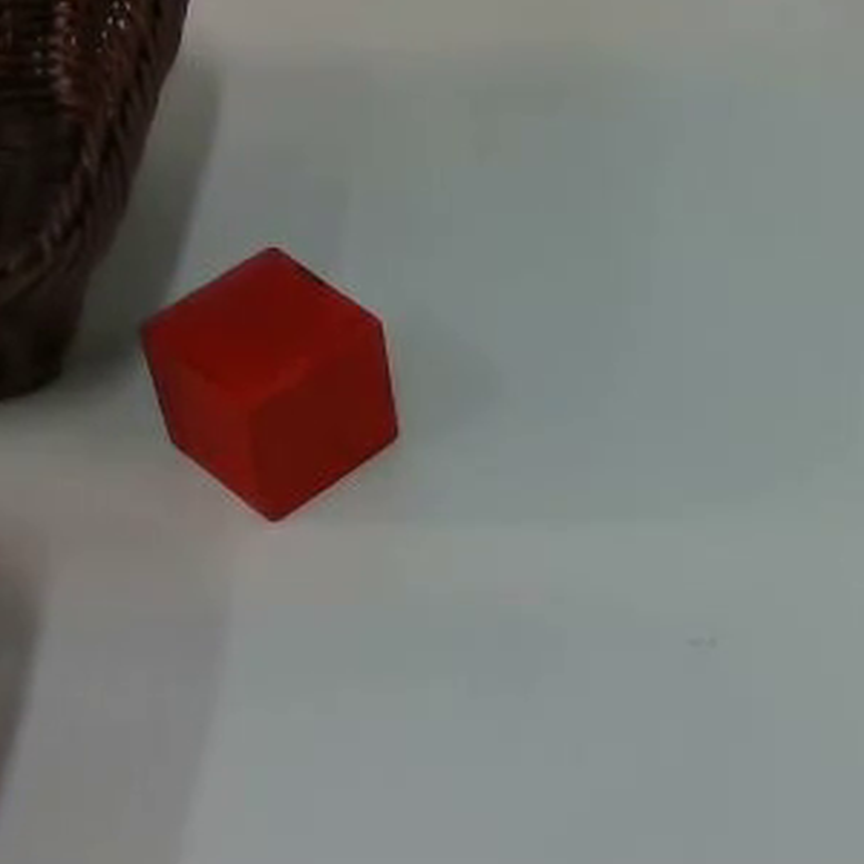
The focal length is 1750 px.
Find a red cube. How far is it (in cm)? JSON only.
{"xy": [269, 364], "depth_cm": 49.0}
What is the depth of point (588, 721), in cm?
47.0
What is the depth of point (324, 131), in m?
0.64
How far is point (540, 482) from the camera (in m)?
0.53
